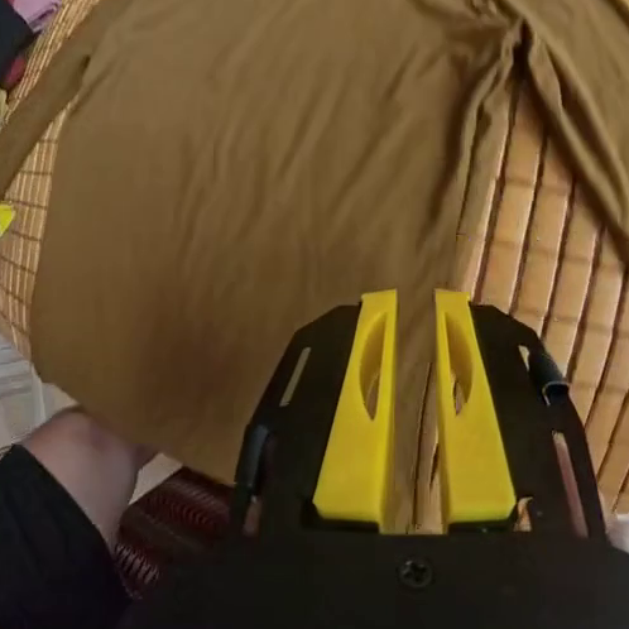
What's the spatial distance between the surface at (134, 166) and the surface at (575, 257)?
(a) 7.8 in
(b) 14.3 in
b

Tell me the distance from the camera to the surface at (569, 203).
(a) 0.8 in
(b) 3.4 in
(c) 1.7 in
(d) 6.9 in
d

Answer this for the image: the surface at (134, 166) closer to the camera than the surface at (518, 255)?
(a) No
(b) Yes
a

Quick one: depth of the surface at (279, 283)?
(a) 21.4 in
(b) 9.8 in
b

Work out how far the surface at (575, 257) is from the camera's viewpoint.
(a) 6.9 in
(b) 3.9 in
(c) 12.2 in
a

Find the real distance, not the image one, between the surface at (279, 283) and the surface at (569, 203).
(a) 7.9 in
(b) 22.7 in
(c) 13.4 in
a

